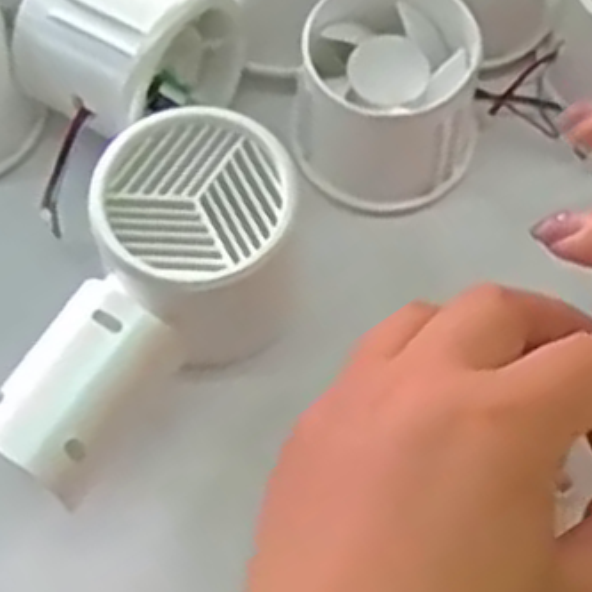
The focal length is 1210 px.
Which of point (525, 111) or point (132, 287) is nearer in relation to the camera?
point (132, 287)

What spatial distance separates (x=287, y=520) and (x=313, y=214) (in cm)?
13.0

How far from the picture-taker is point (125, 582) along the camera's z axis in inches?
13.42

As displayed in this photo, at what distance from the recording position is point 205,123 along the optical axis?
34.0 centimetres

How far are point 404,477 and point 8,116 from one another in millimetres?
189

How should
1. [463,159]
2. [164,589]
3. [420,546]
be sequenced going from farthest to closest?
[463,159]
[164,589]
[420,546]

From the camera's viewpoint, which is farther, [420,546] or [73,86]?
[73,86]

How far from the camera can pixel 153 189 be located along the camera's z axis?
0.332 meters

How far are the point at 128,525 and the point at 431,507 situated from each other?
0.119m

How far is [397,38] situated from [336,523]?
0.164 meters

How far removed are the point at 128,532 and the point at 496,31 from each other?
19.8cm

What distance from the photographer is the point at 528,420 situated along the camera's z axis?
26.8 cm

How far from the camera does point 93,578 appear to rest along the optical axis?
1.112 feet

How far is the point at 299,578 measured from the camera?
0.857 feet

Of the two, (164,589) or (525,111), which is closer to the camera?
(164,589)

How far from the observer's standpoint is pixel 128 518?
0.346 meters

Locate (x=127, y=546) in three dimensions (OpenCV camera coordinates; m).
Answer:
(-0.048, 0.071, 0.344)

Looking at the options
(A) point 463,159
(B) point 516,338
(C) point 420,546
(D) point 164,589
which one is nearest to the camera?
(C) point 420,546

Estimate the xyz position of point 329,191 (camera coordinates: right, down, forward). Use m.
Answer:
(0.011, -0.033, 0.383)

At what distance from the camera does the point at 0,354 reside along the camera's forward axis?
0.368 meters

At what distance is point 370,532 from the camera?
0.845ft

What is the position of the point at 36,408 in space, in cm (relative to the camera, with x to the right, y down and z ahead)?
(-6.6, 2.8, 30.9)

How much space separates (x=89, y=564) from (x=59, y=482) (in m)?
0.043
